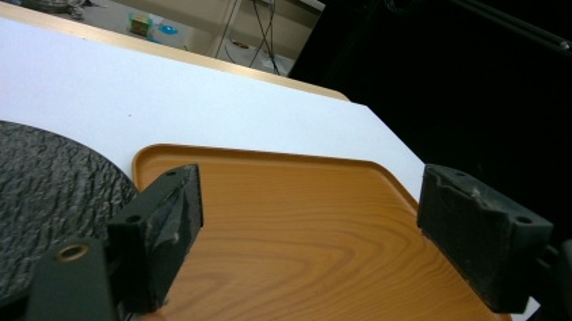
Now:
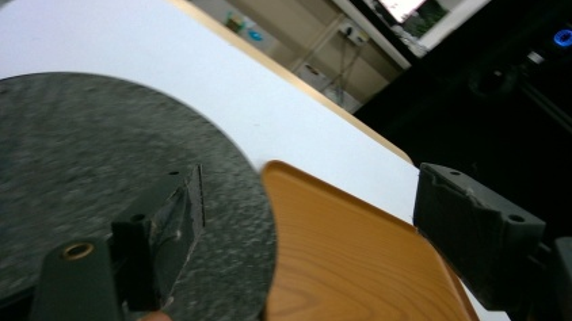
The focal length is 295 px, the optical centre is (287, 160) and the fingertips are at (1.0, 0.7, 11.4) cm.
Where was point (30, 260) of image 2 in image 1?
out of view
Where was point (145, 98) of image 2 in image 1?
out of view
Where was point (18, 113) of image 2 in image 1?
out of view
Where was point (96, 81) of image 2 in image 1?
out of view
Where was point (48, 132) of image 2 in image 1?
out of view
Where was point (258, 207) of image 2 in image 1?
[124, 204]
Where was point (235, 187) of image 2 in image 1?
[91, 191]
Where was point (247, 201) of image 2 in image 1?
[109, 201]
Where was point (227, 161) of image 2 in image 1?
[74, 166]
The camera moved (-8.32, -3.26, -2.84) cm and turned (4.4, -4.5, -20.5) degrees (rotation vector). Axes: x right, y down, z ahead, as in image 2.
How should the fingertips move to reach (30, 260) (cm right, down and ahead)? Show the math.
Match in image 1: out of view, so can't triangulate
Depth ≈ 13.9 cm
Right of the camera = (x − centre x) × depth / focal length = (30 − 287) × 13.9 / 295 = -12.1 cm
Down from the camera = (y − centre y) × depth / focal length = (260 − 160) × 13.9 / 295 = 4.7 cm
Offset = (right, down, depth) − fingertips = (-12.1, 4.7, 13.9) − (1.0, 0.7, 11.4) = (-13.1, 4.0, 2.5) cm
Would closing now pinch that exact spot? no
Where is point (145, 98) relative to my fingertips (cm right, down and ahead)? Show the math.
Match in image 1: out of view, so can't triangulate
Depth ≈ 23.6 cm
Right of the camera = (x − centre x) × depth / focal length = (145 − 287) × 23.6 / 295 = -11.4 cm
Down from the camera = (y − centre y) × depth / focal length = (98 − 160) × 23.6 / 295 = -5.0 cm
Offset = (right, down, depth) − fingertips = (-11.4, -5.0, 23.6) − (1.0, 0.7, 11.4) = (-12.4, -5.7, 12.2) cm
Would closing now pinch that exact spot? no
